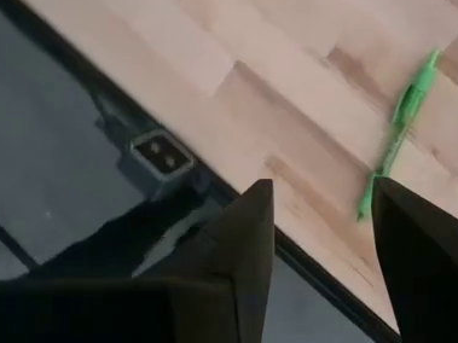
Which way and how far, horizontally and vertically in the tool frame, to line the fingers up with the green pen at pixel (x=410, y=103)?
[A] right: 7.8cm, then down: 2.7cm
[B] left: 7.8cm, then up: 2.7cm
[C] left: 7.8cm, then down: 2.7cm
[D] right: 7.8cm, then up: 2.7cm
A
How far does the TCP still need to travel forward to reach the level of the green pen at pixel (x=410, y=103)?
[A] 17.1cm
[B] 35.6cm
A
